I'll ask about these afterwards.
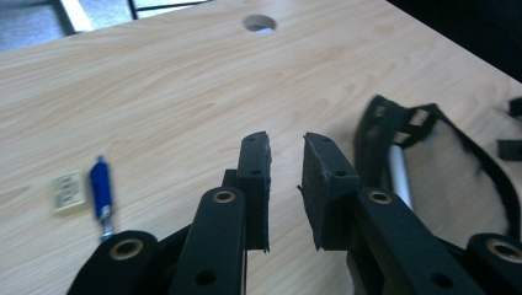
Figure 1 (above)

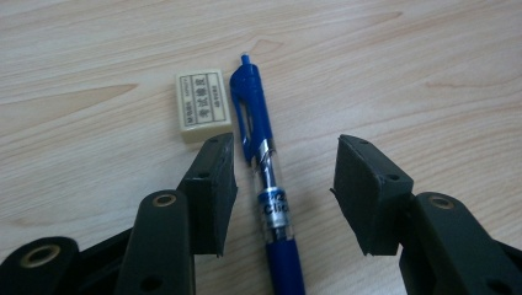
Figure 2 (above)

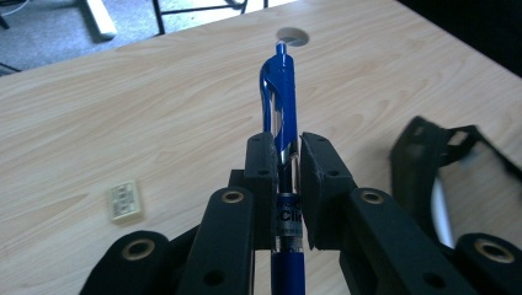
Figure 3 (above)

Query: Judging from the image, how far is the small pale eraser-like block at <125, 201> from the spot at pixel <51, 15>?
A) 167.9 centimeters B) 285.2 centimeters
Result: A
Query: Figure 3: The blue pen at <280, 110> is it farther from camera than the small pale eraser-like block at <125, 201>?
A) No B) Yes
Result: A
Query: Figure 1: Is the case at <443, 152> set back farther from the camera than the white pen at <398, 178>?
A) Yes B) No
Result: A
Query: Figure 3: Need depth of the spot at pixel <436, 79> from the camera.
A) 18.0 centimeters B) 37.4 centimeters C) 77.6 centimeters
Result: B
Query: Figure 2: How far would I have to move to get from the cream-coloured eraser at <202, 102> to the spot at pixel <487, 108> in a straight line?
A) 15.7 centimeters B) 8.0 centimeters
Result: A
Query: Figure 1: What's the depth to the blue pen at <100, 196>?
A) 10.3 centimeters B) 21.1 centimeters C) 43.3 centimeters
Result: B
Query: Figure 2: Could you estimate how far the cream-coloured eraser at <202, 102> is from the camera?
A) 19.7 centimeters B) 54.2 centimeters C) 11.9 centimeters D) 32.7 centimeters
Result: C
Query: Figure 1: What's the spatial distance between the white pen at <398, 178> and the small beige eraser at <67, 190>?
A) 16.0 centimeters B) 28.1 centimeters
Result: B
